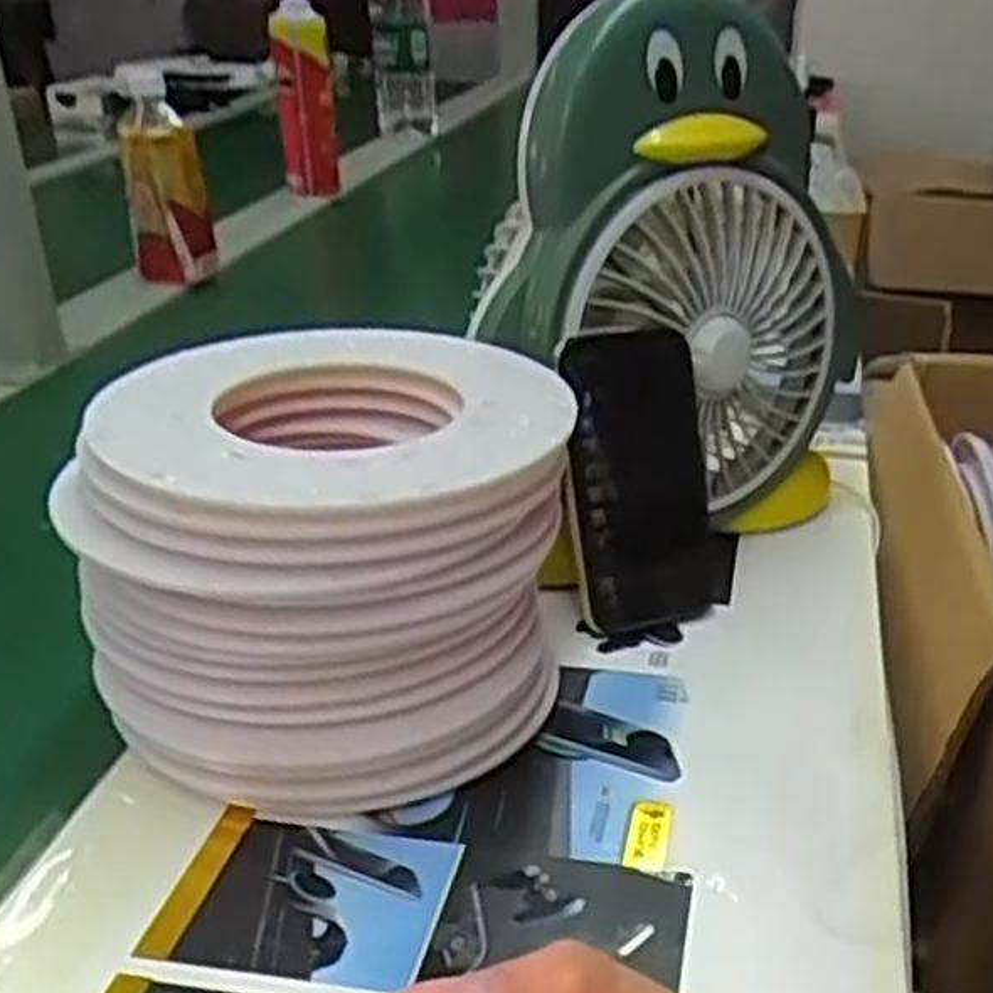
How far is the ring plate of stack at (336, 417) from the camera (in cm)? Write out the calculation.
Opposite edges: (78, 427), (574, 427)
Real size ≈ 20.3 cm
Size in pixels = 574 - 78 = 496 px
Focal length ≈ 1180 px
Depth = focal length · real size / size in pixels = 1180 · 20.3 / 496 = 48.3 cm
